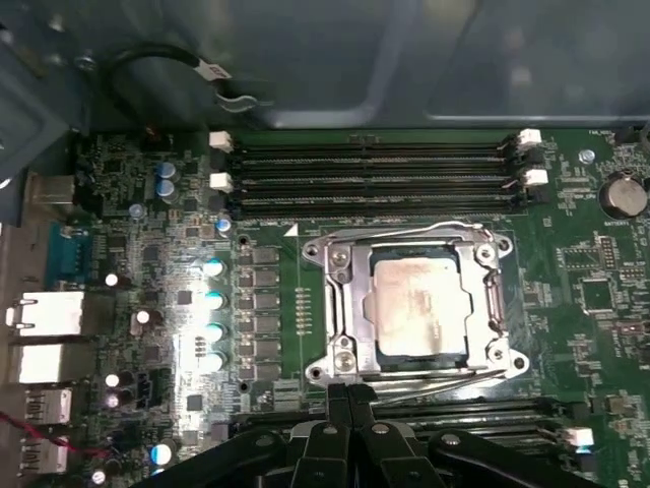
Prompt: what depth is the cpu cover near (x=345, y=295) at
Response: Roughly 0.183 meters.

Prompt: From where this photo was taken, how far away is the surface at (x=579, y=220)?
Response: Maybe 0.203 meters.

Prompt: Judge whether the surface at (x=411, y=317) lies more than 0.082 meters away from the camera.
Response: Yes.

